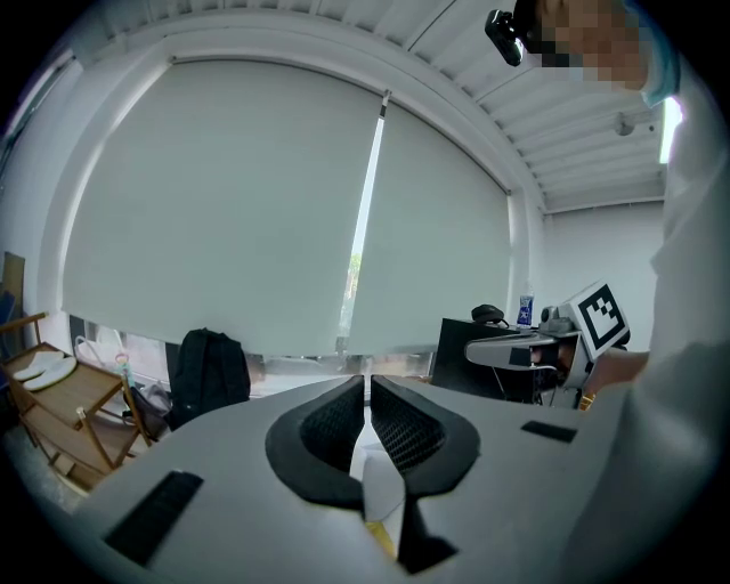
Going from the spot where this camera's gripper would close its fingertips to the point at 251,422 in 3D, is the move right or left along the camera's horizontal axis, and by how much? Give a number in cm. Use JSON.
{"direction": "left", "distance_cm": 5.2}

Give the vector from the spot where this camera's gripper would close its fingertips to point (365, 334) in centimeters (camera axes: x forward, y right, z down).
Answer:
(77.7, -1.4, 18.0)

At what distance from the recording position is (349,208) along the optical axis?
854 millimetres

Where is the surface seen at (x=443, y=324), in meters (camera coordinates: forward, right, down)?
(0.776, 0.366, 0.163)

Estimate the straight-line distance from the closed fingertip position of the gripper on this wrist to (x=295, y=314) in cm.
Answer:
75.0

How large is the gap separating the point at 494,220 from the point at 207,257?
2.292 m

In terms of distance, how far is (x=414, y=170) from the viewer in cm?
101.9

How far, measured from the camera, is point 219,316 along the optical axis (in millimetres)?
622

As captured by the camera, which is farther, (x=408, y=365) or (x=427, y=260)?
(x=408, y=365)

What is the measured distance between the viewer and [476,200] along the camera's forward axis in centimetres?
133.6

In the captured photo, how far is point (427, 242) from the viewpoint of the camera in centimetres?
105.8

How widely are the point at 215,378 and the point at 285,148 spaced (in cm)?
112.5

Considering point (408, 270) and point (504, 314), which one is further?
point (504, 314)

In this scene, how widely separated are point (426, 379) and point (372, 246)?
2.788 feet

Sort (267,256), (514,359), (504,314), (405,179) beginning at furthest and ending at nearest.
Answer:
(504,314) → (405,179) → (267,256) → (514,359)

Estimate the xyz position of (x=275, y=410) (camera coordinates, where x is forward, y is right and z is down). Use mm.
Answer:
(61, -40, 52)

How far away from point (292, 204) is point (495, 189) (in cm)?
214.2

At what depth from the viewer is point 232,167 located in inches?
23.35

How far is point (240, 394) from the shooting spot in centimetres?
55.2

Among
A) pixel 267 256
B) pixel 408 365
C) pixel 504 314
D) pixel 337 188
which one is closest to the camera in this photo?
pixel 267 256

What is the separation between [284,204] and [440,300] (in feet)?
3.566

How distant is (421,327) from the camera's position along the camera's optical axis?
104.2 centimetres

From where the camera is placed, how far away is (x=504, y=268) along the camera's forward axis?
1.577 meters

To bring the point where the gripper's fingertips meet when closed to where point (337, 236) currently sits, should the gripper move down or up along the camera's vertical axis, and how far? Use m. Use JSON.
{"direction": "up", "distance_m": 0.324}

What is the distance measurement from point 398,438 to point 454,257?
1.313 metres

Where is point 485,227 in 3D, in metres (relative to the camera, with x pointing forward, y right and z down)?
(1.391, 1.124, -0.598)
